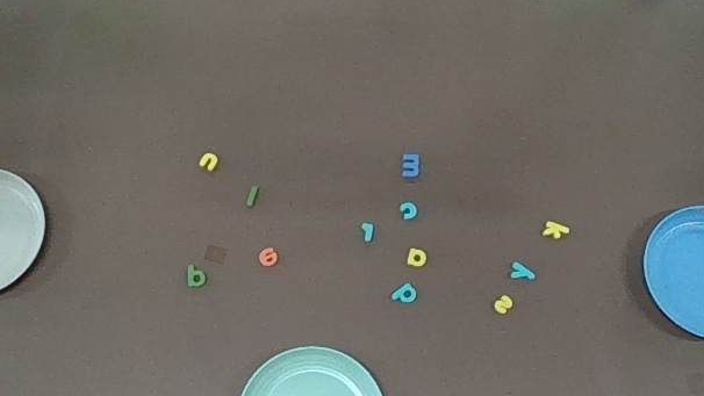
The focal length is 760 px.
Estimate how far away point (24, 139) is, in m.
1.17
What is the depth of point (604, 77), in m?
1.20
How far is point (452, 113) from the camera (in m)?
1.19
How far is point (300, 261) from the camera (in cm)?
110.7
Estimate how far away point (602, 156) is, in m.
1.16
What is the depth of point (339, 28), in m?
1.23
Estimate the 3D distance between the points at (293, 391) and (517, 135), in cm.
52.1
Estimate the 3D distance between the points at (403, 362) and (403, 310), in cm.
7.4
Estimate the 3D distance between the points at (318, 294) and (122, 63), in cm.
49.6
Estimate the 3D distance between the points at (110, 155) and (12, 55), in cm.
24.8
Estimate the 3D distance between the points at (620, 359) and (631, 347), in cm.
2.6
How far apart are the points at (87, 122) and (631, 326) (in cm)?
86.5
